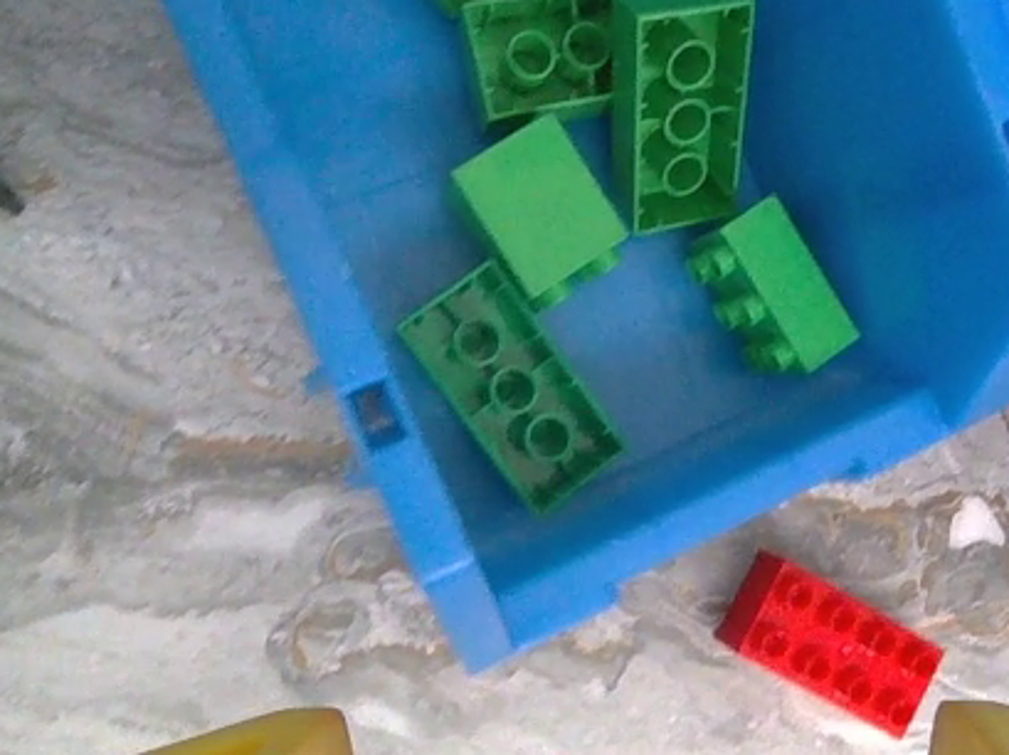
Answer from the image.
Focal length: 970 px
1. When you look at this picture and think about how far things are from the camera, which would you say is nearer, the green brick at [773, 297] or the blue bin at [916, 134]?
That's the blue bin.
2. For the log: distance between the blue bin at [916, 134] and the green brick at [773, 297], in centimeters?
I'd say 6.2 centimeters.
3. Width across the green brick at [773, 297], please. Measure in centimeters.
Roughly 3.2 centimeters.
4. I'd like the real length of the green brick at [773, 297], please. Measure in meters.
About 0.047 meters.
